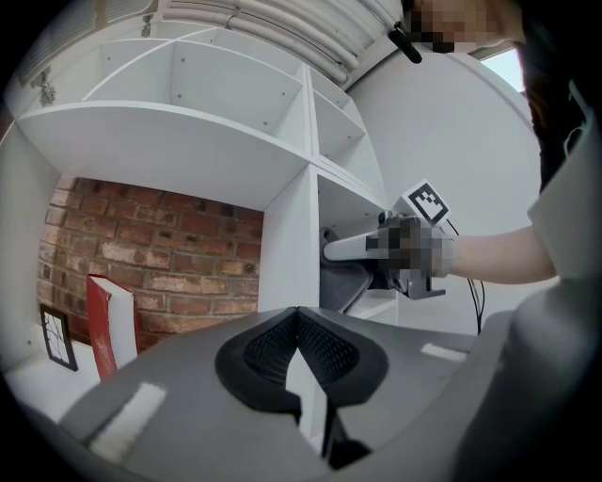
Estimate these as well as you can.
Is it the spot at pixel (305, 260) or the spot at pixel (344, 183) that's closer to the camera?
spot at pixel (305, 260)

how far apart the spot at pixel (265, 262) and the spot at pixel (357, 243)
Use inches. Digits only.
9.2

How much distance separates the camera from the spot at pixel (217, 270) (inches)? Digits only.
14.9

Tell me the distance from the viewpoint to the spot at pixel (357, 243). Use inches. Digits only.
6.7

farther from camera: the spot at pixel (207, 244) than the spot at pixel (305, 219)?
yep

